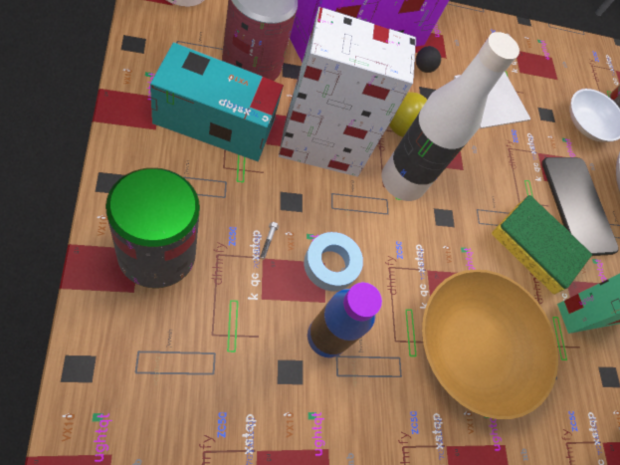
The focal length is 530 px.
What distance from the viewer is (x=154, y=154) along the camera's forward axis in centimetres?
59.5

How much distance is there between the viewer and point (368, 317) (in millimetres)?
439

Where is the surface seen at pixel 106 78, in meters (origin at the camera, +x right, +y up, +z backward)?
(-0.229, 0.174, -0.623)

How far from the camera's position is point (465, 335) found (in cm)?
58.1

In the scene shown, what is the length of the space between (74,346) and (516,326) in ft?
1.50

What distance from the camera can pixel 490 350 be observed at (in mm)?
579

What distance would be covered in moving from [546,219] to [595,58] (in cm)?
38.2

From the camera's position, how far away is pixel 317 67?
0.49 m

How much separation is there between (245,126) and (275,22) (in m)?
0.12

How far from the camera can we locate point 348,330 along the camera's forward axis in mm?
460

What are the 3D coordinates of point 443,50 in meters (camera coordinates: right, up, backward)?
(0.196, 0.267, -0.773)

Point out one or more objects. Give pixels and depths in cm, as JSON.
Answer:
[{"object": "can", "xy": [153, 226], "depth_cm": 44.3}, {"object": "bolt", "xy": [269, 238], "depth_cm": 57.4}, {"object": "sponge", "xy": [542, 245], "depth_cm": 62.9}, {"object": "bottle", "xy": [447, 121], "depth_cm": 51.6}]

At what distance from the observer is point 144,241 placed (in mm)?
437

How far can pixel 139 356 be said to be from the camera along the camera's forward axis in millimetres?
503

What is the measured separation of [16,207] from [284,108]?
37.51 inches
